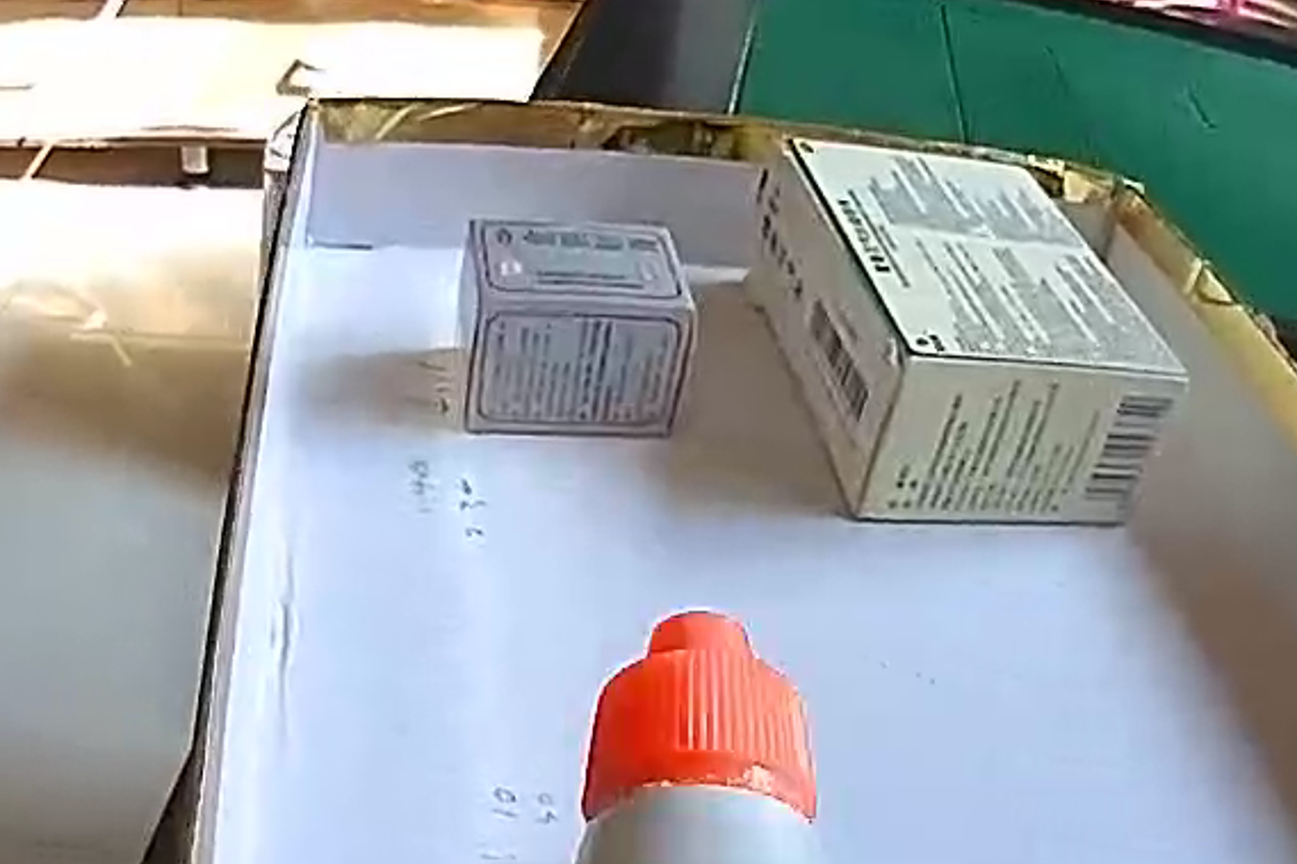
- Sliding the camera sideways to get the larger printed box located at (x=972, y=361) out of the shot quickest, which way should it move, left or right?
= left
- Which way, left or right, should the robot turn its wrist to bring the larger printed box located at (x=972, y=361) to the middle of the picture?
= right
